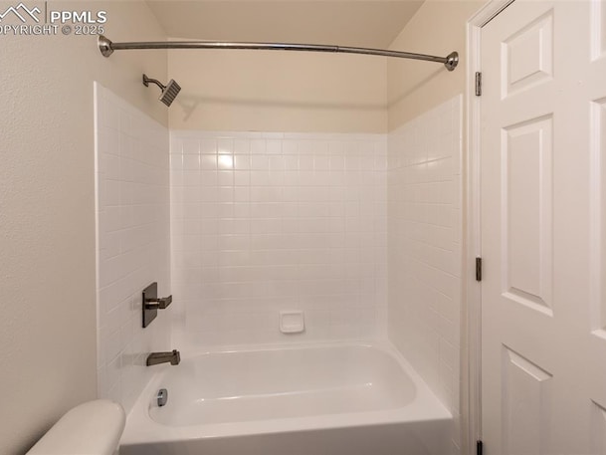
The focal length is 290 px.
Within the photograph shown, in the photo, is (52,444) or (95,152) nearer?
(52,444)

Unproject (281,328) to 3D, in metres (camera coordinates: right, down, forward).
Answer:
(-0.15, 0.67, 1.94)

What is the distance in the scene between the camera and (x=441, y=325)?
138 centimetres

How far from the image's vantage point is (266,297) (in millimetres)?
1959

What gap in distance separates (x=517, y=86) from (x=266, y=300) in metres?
1.68

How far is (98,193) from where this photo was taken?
1044 millimetres

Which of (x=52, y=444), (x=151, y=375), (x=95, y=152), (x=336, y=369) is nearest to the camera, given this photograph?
(x=52, y=444)

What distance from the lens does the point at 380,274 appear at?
2.05m

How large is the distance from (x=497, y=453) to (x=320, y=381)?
1.06 m

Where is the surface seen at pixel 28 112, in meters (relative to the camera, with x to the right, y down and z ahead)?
(-0.71, -0.30, 0.74)

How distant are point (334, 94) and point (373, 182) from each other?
2.15ft

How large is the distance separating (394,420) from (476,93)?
1.38 metres

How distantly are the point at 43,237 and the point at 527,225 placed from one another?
1424 millimetres

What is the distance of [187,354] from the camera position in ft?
6.04

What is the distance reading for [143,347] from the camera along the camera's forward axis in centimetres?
145

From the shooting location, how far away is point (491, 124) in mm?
1071

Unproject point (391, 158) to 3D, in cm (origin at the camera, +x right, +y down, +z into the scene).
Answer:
(60, -46, 197)

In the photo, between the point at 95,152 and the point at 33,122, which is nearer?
the point at 33,122

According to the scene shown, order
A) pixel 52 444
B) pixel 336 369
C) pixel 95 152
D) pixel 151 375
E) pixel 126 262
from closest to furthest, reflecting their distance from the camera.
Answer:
pixel 52 444
pixel 95 152
pixel 126 262
pixel 151 375
pixel 336 369

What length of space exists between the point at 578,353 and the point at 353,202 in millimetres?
1388

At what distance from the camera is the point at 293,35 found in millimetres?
1800

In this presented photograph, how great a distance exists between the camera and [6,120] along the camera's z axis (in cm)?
68

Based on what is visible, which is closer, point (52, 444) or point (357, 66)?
point (52, 444)
